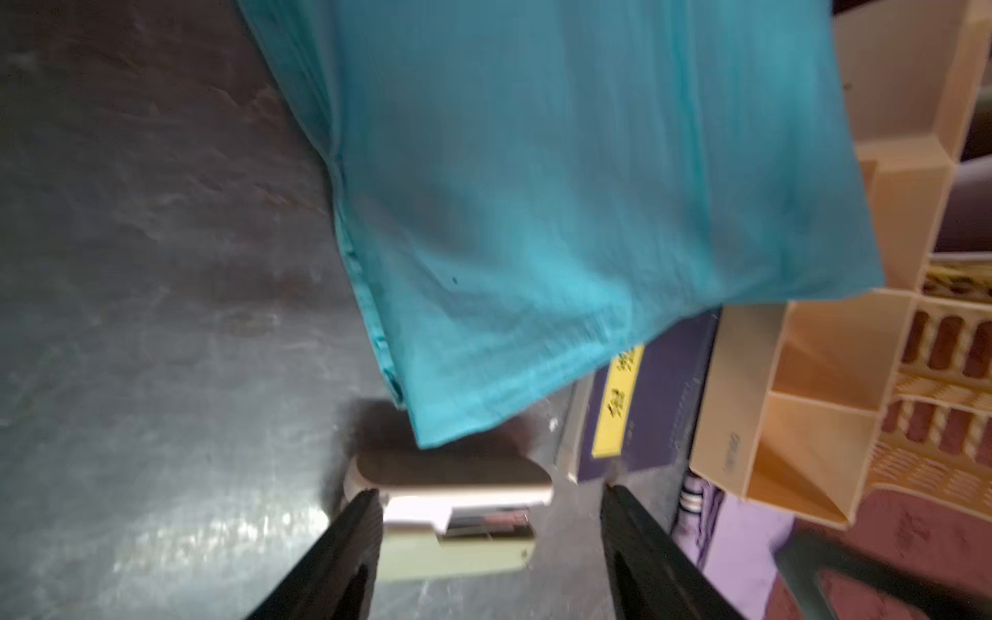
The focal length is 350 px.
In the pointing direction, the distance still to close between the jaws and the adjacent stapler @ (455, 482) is 3.9 centimeters.
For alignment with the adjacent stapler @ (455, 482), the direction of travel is left.
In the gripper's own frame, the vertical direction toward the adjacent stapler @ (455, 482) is down.
